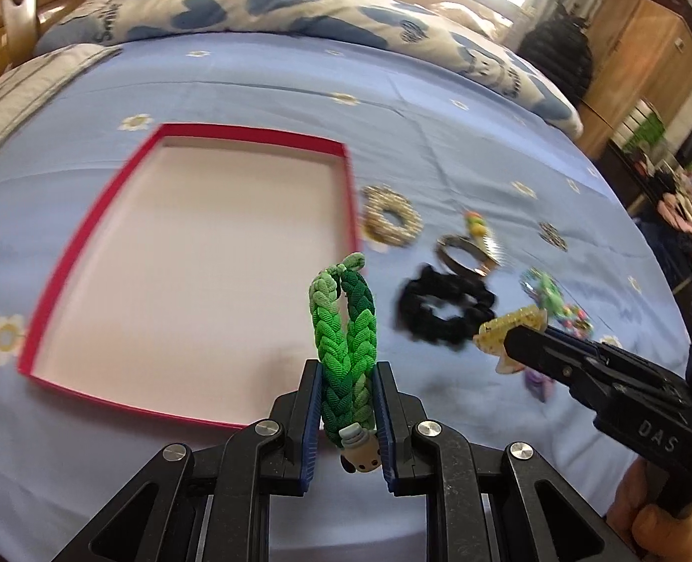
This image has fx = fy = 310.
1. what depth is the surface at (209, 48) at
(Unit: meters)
Roughly 0.487 m.
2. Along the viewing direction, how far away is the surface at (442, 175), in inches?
Estimated at 14.9 in.
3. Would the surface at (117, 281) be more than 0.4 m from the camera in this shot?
No.
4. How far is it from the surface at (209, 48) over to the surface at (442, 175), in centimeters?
Somewhere around 58.1 cm.
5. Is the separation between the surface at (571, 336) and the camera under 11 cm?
No.
